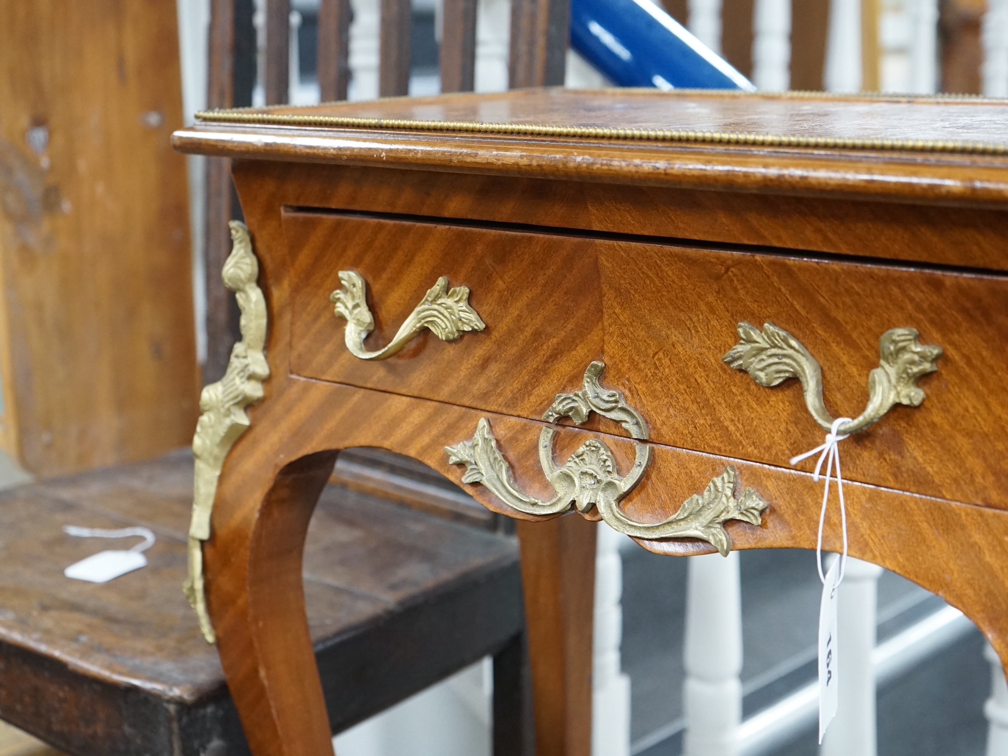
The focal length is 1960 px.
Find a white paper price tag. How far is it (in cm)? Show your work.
Location: (828, 656)
Opposite edges: (820, 744), (837, 561)
Apparent size = √((837 - 820)² + (744 - 561)²) = 184 px
Real size ≈ 7.2 cm
Distance from the camera = focal length · real size / apparent size = 1960 · 7.2 / 184 = 76.7 cm
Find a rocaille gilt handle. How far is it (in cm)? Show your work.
Location: (604, 474)
Opposite edges: (448, 447), (759, 517)
Apparent size = √((759 - 448)² + (517 - 447)²) = 319 px
Real size ≈ 13.2 cm
Distance from the camera = focal length · real size / apparent size = 1960 · 13.2 / 319 = 81.1 cm
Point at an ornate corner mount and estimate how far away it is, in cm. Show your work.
Location: (228, 407)
Opposite edges: (204, 636), (248, 230)
Apparent size = √((248 - 204)² + (636 - 230)²) = 408 px
Real size ≈ 19.5 cm
Distance from the camera = focal length · real size / apparent size = 1960 · 19.5 / 408 = 93.7 cm
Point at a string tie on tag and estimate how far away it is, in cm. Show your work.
Location: (828, 475)
Opposite edges: (832, 422), (833, 589)
Apparent size = √((833 - 832)² + (589 - 422)²) = 167 px
Real size ≈ 6.4 cm
Distance from the camera = focal length · real size / apparent size = 1960 · 6.4 / 167 = 75.1 cm
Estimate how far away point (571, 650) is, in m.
1.21
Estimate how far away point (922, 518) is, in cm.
73.6
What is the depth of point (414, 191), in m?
0.85
